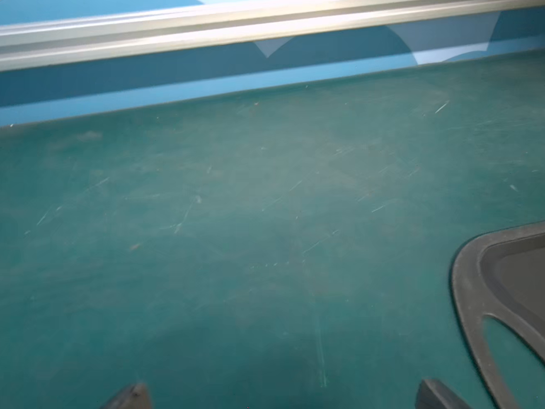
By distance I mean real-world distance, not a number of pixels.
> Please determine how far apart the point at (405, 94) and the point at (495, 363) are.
It's about 28.9 centimetres.
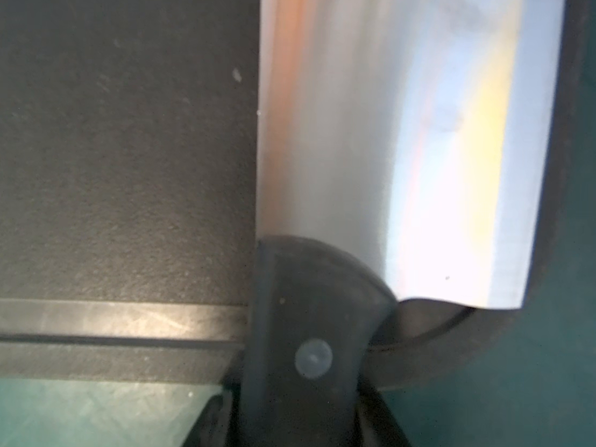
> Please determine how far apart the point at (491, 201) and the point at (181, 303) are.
It's about 7.9 centimetres.
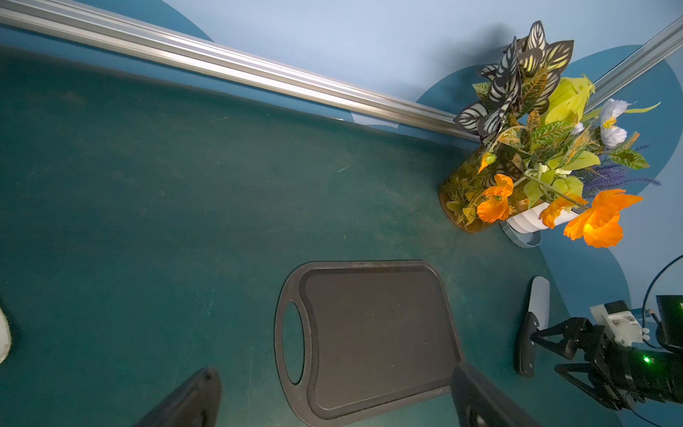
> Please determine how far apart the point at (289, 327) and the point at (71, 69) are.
It's about 46.5 centimetres.
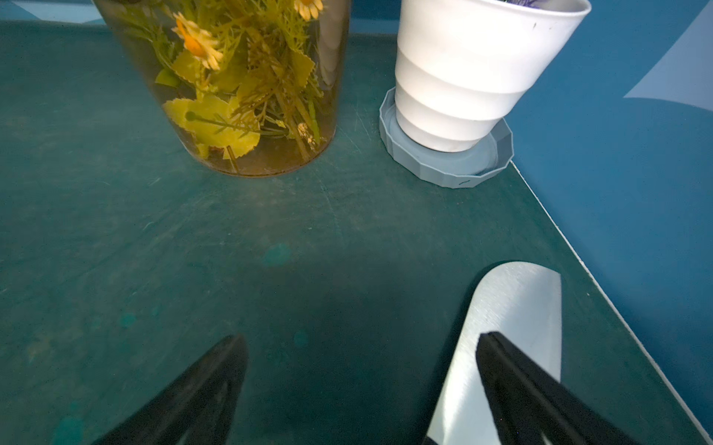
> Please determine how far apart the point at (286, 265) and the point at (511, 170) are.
It's about 25.5 centimetres.
